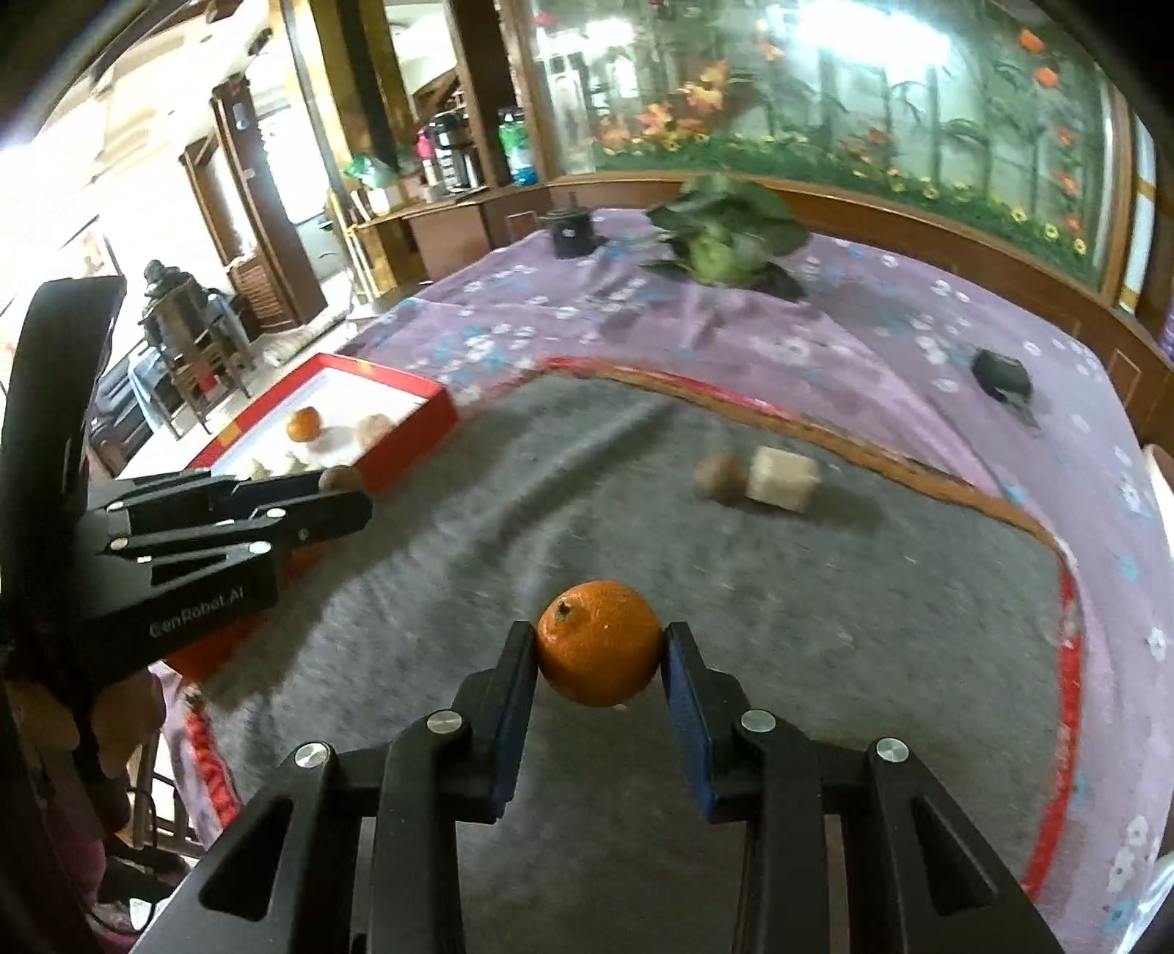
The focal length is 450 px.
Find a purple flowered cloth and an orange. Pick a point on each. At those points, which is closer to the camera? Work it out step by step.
Purple flowered cloth: pixel (874, 356), depth ≈ 26.3 cm
Orange: pixel (596, 634), depth ≈ 10.6 cm
Comparison: 10.6 < 26.3
Closer to the camera: orange
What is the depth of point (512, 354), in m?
0.355
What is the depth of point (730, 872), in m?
0.118
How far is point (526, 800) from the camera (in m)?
0.146
